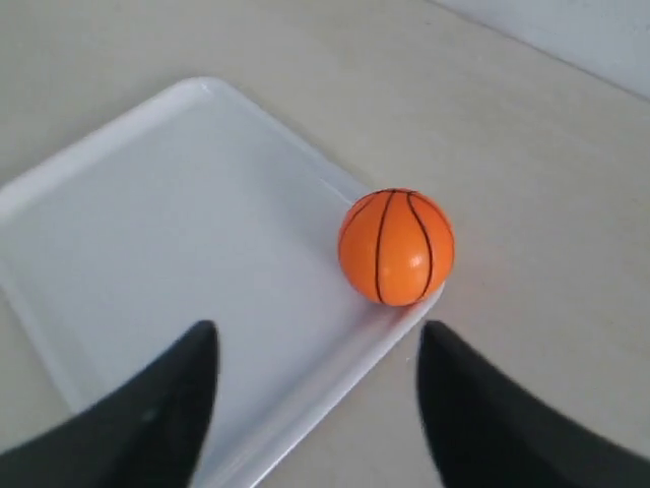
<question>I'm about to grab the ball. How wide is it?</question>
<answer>Around 5.3 cm, I'd say.</answer>
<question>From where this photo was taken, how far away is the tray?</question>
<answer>Roughly 32.2 cm from the viewpoint.</answer>
